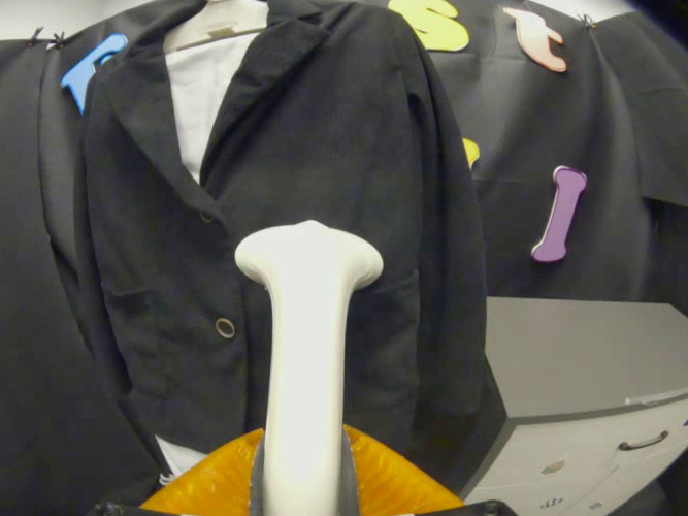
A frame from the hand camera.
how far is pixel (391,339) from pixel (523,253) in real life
about 642 mm

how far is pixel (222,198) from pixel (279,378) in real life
about 217 mm

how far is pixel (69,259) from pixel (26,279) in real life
about 153 mm

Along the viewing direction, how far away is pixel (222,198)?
about 285 mm

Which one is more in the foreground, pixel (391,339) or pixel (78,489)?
pixel (391,339)

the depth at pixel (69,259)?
about 689 mm

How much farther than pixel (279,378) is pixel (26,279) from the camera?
about 458 mm

